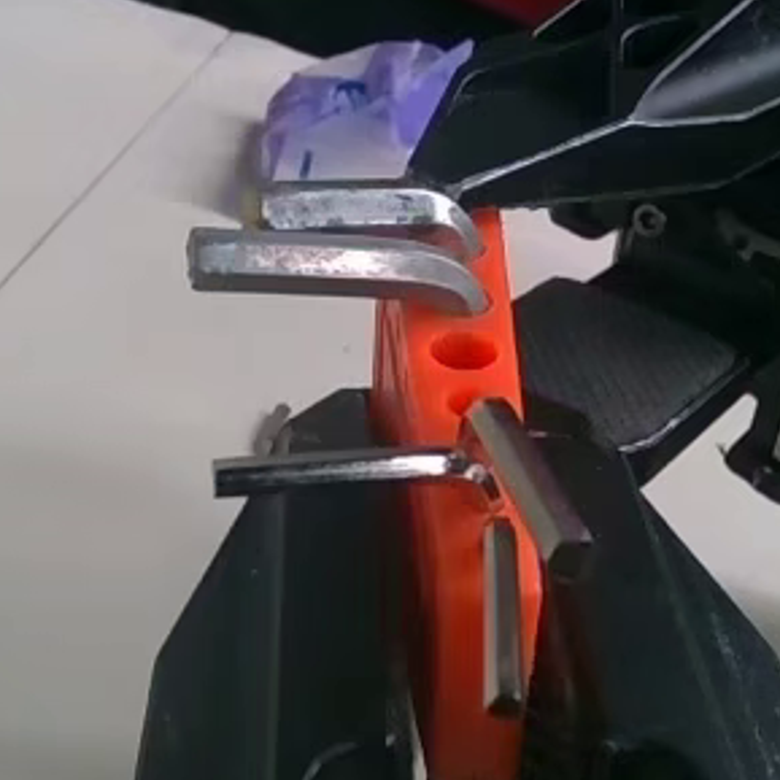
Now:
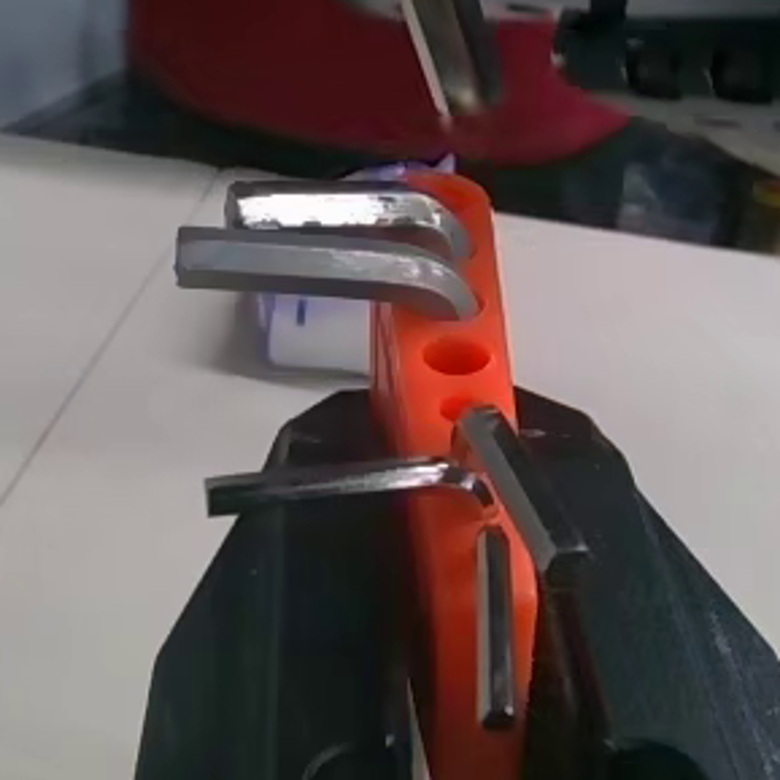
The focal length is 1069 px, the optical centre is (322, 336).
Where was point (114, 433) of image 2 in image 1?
[111, 250]
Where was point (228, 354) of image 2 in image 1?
[227, 198]
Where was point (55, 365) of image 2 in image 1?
[56, 181]
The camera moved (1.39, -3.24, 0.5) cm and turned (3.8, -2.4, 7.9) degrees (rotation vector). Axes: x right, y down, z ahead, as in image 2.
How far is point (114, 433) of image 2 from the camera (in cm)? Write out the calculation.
Same point in image 1: (111, 250)
Lens distortion: small
Corrected for the turn = (111, 250) rotated by (-3.8, 2.4, -7.9) degrees = (153, 348)
Disparity in y = 348 - 433 = -85 px
Pixels from centre = 348 - 336 = 12 px
Depth = (focal length * move down - pixels from centre * move ahead) / disparity = (1069 * (-3.24) - 12 * 0.5) / (-85) = (-3463.56 - 6) / (-85) = -3469.56 / (-85) = 40.8 cm
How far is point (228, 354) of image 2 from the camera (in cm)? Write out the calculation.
Same point in image 1: (227, 198)
Lens distortion: small
Corrected for the turn = (227, 198) rotated by (-3.8, 2.4, -7.9) degrees = (259, 281)
Disparity in y = 281 - 354 = -73 px
Pixels from centre = 281 - 336 = -55 px
Depth = (focal length * move down - pixels from centre * move ahead) / disparity = (1069 * (-3.24) - (-55) * 0.5) / (-73) = (-3463.56 - (-27.5)) / (-73) = -3436.06 / (-73) = 47.1 cm
